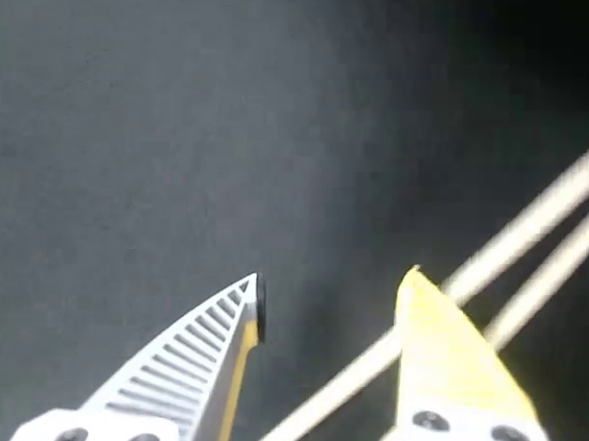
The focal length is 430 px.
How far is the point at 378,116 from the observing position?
0.17 metres

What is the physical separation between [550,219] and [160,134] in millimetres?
153

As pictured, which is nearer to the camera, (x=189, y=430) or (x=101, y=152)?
(x=189, y=430)

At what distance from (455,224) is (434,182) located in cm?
1.8

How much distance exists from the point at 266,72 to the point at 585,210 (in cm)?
13.7

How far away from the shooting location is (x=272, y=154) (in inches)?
6.60

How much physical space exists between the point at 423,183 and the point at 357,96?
1.82 inches

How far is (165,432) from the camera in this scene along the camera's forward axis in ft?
0.23

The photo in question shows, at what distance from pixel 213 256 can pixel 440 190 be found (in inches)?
3.43

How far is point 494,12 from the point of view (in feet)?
0.67

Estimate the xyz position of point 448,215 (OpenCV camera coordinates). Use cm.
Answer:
(5.6, -0.2, 15.9)

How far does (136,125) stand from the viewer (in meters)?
0.17

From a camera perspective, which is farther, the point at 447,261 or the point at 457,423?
the point at 447,261

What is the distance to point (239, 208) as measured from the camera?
159 mm

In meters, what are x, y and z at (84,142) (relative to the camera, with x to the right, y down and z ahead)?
(-0.081, -0.030, 0.169)

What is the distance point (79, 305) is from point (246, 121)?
90 millimetres

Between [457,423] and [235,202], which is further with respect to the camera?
[235,202]

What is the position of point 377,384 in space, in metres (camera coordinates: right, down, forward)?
(0.027, 0.053, 0.141)

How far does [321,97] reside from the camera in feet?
0.58

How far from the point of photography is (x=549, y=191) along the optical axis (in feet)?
0.55

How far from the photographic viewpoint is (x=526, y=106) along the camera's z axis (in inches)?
7.08
